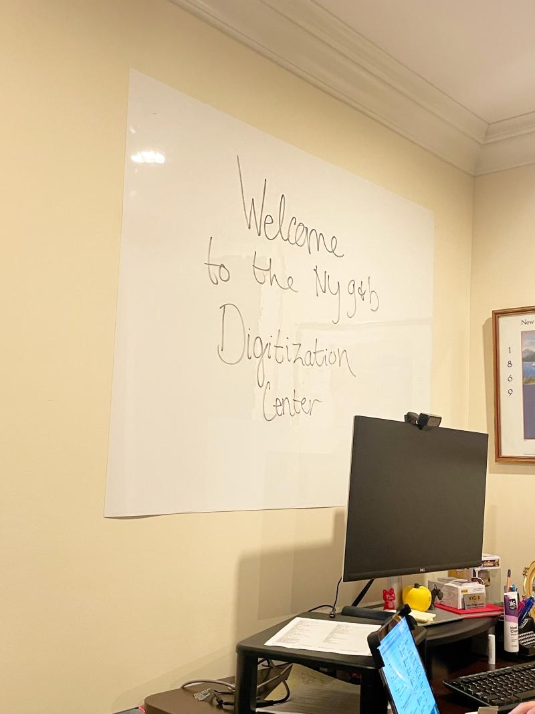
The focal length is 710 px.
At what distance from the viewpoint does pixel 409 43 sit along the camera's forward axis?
2.00 m

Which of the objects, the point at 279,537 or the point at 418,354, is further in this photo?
the point at 418,354

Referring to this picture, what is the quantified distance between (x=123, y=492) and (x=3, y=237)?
551mm

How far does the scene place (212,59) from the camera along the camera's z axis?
1.71 meters

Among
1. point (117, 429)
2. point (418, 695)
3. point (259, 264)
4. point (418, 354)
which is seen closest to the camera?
point (418, 695)

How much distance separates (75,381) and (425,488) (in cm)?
96

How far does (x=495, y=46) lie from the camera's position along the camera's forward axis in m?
2.01

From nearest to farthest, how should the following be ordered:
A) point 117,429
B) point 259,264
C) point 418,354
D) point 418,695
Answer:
1. point 418,695
2. point 117,429
3. point 259,264
4. point 418,354

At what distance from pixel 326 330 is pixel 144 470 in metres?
0.70

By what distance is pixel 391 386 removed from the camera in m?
2.18

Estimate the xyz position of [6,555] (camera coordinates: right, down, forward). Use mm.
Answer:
(-466, 353, 1269)

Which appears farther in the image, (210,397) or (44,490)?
(210,397)

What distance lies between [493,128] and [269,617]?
1.81 metres

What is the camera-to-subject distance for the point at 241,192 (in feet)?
5.75

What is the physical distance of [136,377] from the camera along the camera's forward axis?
1.49 m

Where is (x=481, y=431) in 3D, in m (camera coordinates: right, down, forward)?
(0.76, 0.26, 2.53)

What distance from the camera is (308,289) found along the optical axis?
75.7 inches

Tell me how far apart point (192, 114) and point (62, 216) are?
1.47 ft

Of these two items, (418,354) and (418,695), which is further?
(418,354)

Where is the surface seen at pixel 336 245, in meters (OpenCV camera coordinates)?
(0.20, -0.32, 2.02)

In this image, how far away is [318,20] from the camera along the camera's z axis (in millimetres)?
1856

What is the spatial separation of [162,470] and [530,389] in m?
1.41

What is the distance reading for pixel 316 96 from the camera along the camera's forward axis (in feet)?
6.56
